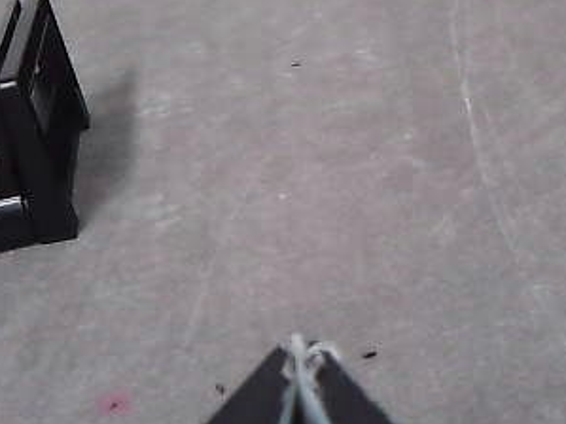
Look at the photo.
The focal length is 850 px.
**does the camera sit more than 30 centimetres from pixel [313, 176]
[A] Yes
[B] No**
A

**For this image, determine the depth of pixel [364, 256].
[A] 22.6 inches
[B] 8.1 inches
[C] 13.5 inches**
C

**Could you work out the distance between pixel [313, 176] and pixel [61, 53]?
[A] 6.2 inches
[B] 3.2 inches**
A

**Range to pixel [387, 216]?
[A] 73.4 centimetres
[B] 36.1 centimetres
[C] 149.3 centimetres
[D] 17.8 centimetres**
B

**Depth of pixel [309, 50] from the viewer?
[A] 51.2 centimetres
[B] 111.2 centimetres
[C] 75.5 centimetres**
A

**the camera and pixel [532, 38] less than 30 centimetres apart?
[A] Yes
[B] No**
B

